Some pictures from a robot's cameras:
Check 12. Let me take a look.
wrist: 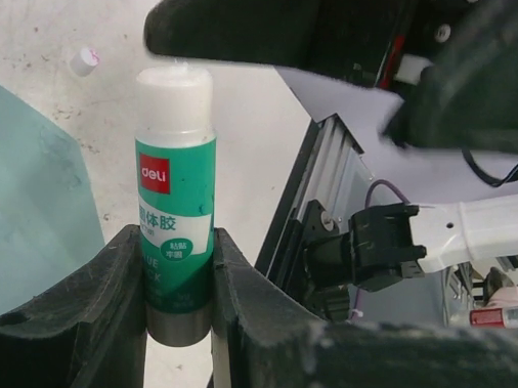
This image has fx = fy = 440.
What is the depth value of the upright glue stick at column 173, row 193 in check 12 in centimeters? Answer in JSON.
{"answer_cm": 10.2}
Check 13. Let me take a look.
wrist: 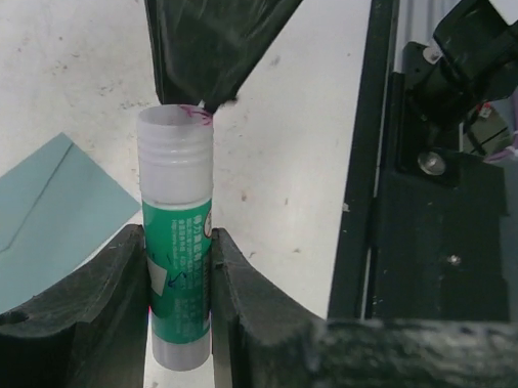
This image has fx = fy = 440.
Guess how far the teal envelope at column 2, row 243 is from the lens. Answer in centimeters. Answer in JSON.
{"answer_cm": 37.5}
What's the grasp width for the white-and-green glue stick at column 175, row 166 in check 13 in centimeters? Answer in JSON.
{"answer_cm": 1.8}
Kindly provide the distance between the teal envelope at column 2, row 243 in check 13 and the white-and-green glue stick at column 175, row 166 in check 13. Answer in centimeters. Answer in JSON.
{"answer_cm": 31.4}
